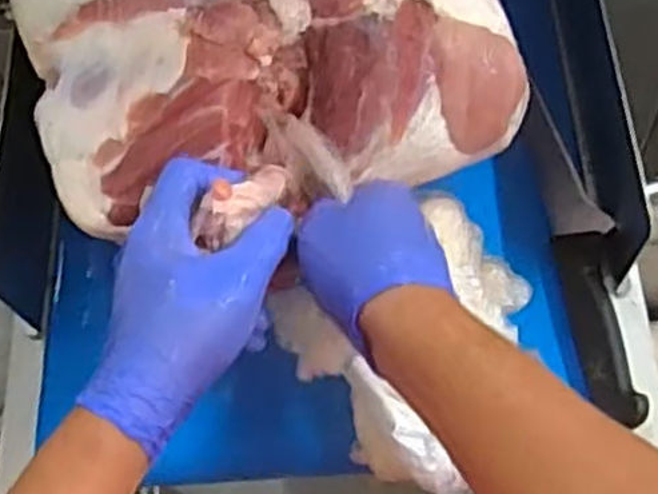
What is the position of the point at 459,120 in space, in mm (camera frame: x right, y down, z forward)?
(79, -76, 544)

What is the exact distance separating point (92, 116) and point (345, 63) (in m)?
0.15

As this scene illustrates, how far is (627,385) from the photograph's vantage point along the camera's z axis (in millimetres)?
569

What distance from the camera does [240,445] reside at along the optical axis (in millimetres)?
628

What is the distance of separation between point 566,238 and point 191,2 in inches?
11.70

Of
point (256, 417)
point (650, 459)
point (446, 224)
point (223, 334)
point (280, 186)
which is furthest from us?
point (256, 417)

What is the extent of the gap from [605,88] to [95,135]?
0.33m

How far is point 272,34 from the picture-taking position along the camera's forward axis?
53.3 cm

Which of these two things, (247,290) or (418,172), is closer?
(247,290)

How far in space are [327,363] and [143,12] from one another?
237 millimetres

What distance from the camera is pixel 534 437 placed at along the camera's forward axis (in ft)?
1.23

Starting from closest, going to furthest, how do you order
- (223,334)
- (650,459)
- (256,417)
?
(650,459) → (223,334) → (256,417)

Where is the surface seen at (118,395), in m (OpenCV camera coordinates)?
(-0.097, 0.068, 0.425)

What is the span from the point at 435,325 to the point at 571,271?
0.23m

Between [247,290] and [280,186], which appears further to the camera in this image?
[280,186]

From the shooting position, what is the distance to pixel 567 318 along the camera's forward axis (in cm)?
60.8

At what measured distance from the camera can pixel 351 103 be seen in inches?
20.56

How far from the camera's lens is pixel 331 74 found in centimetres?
53.1

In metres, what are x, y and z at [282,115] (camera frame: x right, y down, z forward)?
(-0.028, -0.080, 0.551)

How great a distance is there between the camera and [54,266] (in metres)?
0.65

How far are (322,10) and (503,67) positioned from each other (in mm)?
113

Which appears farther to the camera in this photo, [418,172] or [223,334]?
[418,172]

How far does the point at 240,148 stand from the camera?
0.55 meters
